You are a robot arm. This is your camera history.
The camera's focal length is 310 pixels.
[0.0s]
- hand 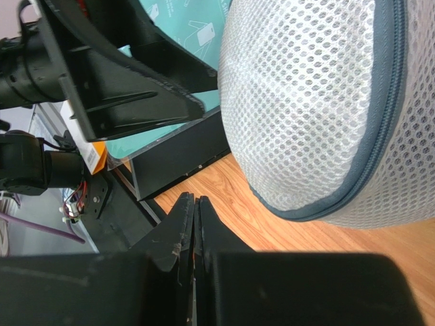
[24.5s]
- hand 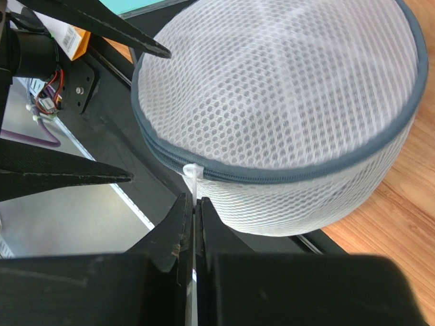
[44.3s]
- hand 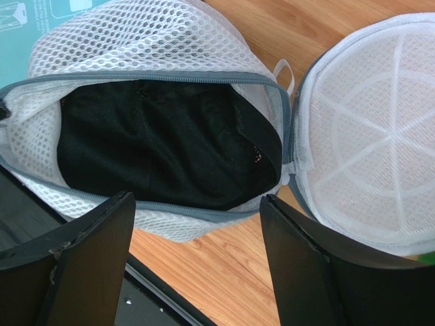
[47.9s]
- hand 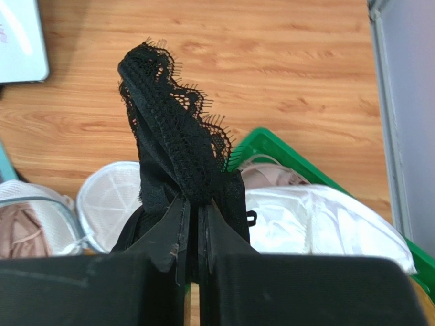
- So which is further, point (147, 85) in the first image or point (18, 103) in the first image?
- Point (18, 103) in the first image.
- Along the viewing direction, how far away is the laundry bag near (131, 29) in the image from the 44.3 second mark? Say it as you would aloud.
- One hundred sixty-two millimetres.
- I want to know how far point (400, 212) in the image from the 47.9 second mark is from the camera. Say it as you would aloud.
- Five hundred sixty-three millimetres.
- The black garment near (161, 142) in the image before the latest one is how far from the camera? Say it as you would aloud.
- One hundred ninety-four millimetres.
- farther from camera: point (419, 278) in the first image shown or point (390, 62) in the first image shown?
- Point (419, 278) in the first image shown.
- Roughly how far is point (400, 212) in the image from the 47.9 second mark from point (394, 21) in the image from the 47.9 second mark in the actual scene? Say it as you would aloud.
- Three hundred seventy-three millimetres.
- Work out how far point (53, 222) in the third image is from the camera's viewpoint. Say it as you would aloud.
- Three hundred thirty-three millimetres.
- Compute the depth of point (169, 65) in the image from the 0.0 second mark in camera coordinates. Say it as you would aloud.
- Two hundred sixty millimetres.
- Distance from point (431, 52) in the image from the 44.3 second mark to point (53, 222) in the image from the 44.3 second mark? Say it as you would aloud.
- Three hundred eighty millimetres.
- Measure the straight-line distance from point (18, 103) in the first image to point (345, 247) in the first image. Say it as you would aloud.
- Two hundred ninety-three millimetres.
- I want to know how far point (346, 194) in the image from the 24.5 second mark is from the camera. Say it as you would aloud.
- One hundred seventy-one millimetres.
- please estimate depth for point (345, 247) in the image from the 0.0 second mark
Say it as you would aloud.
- Two hundred forty-seven millimetres.
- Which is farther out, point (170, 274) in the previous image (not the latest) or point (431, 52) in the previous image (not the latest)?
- Point (170, 274) in the previous image (not the latest).
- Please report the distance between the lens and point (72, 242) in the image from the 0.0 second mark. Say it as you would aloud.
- Five hundred forty-five millimetres.
